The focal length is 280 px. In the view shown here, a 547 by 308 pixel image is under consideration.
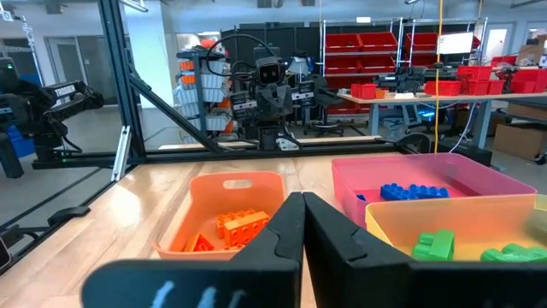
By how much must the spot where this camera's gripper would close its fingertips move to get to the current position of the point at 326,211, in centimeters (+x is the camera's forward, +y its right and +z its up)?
(-2.4, 0.5, 0.1)

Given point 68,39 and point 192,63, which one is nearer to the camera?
point 192,63

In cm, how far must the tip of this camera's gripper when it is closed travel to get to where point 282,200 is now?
31.3

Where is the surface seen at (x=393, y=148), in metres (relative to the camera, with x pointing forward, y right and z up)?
(0.757, 0.327, 0.020)

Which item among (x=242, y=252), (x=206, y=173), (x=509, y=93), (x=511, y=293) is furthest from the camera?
(x=509, y=93)

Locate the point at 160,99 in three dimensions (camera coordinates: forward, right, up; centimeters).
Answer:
(71.1, -29.5, 14.4)

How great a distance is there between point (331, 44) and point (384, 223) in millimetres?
4185

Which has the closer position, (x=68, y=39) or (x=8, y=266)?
(x=8, y=266)

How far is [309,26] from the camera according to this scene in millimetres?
4237

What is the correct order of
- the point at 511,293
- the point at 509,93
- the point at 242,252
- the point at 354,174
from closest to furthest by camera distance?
1. the point at 511,293
2. the point at 242,252
3. the point at 354,174
4. the point at 509,93

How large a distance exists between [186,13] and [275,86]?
4.566 meters

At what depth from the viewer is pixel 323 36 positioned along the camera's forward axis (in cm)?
410.3

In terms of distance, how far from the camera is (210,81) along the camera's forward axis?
106.23 inches

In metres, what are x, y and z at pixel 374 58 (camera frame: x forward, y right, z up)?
(4.198, 1.526, 1.477)

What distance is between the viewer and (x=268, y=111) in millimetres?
561

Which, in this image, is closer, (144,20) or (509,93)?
(509,93)

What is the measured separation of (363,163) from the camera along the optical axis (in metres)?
0.529

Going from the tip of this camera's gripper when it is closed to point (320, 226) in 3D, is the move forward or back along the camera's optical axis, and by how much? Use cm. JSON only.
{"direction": "back", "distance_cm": 3.3}

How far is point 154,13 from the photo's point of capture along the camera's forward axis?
417.1cm

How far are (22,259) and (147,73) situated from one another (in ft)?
14.622

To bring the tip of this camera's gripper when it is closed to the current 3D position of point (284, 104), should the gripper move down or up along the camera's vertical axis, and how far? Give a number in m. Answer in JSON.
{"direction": "up", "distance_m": 0.118}

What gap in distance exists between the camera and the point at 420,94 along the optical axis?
2.565m

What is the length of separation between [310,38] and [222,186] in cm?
426.9

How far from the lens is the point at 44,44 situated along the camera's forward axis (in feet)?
13.283

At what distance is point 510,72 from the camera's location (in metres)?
2.468

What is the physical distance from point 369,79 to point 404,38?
0.929 m

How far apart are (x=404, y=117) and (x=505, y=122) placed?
1.272 m
